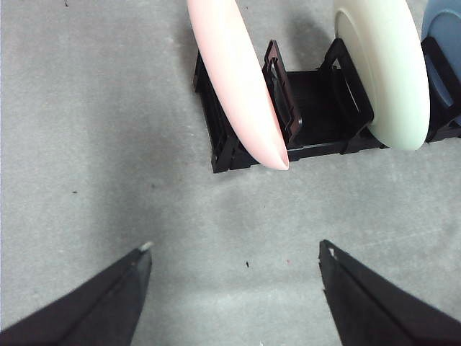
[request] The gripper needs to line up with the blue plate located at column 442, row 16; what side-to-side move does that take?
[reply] Right: 8.7 in.
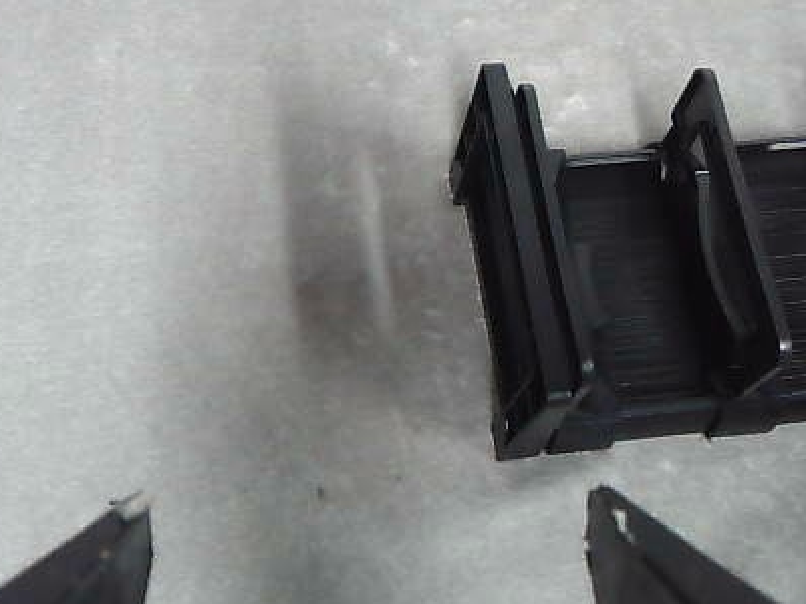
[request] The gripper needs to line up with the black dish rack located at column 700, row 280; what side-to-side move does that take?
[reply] Right: 4.9 in.
